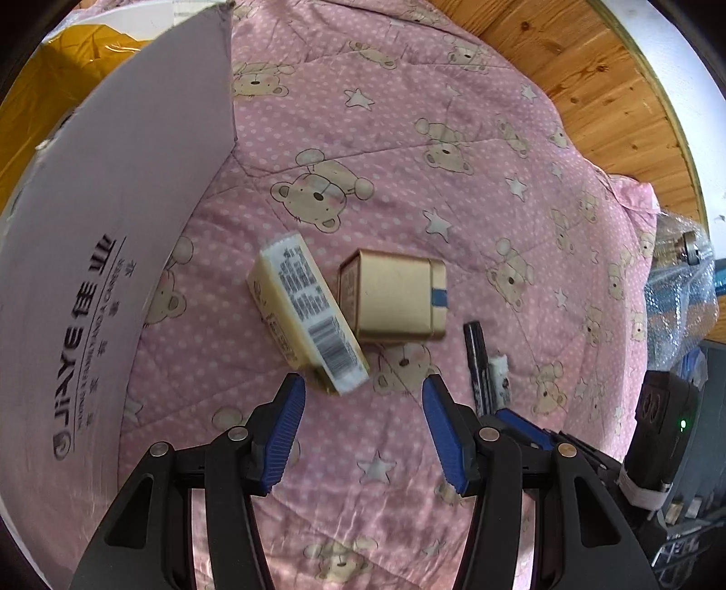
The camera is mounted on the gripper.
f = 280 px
[request] Which one is closer up, the spot at pixel <565, 120> or the cream carton at <313, 314>?
[reply] the cream carton at <313, 314>
[request] Give me the depth of the pink quilt at <408, 114>. (in millimeters)
[reply] roughly 205 mm
[request] camera to the small gold box at <392, 300> distance pls
(in millimeters)
[reply] roughly 139 mm
